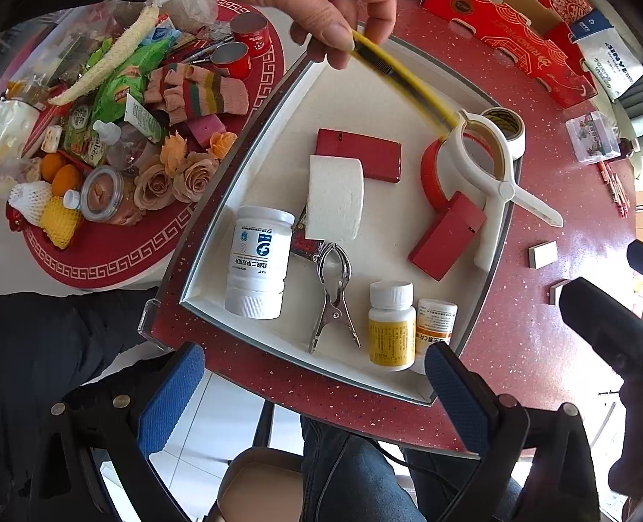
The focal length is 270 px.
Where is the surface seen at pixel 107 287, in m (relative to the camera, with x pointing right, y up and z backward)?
(-0.392, -0.046, -0.369)

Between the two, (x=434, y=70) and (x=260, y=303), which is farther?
(x=434, y=70)

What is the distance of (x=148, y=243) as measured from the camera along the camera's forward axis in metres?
0.375

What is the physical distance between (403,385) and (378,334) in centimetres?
7.0

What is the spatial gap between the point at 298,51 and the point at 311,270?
470mm

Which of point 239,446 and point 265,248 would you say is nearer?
point 265,248

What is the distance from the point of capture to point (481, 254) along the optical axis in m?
0.186

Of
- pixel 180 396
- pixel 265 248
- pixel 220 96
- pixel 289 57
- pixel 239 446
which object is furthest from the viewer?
pixel 239 446

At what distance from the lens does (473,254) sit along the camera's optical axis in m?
0.214

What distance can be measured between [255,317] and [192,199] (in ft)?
0.911

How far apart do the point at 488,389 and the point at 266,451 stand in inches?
16.70

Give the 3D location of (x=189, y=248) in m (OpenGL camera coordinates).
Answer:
(-0.105, 0.011, -0.192)

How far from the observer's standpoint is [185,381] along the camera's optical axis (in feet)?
0.272

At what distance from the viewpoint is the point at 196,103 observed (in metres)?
0.315

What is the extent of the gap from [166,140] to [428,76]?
0.342 m

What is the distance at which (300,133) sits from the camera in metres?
0.199

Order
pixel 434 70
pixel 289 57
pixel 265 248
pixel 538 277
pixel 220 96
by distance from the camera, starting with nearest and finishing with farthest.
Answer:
pixel 265 248 → pixel 434 70 → pixel 538 277 → pixel 220 96 → pixel 289 57

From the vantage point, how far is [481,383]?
73 millimetres

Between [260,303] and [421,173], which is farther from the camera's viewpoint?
[421,173]

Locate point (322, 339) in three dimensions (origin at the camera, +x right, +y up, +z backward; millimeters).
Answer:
(1, -61, -201)

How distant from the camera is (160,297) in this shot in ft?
0.635

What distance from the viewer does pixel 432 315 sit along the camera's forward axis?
0.183m

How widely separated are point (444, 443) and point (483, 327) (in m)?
0.141
